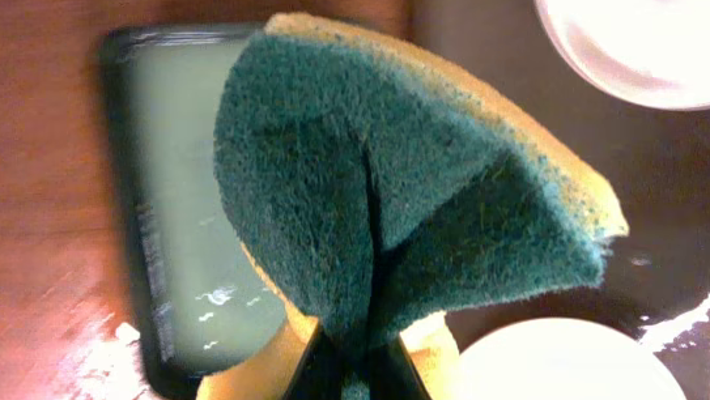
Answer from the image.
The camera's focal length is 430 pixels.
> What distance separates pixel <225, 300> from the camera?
340 mm
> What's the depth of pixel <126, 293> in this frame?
351 mm
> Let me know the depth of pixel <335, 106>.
83 mm
